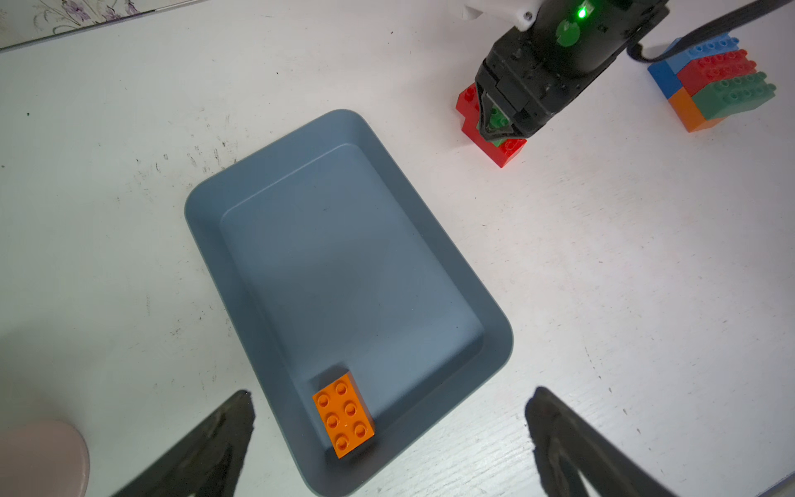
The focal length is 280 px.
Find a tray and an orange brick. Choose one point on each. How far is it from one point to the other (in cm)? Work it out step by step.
Tray: at (496, 331), depth ≈ 24.7 cm
Orange brick: at (343, 416), depth ≈ 22.0 cm
Difference across the image ≈ 14.2 cm
Depth difference = 24.7 - 22.0 = 2.7 cm
Straight-line distance = √(difference across the image² + depth difference²) = √(14.2² + 2.7²) = 14.5 cm
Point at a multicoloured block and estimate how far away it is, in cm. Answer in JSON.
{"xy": [709, 82], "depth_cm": 30.2}
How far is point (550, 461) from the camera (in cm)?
8.4
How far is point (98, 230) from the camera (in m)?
0.29
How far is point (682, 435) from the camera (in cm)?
23.8
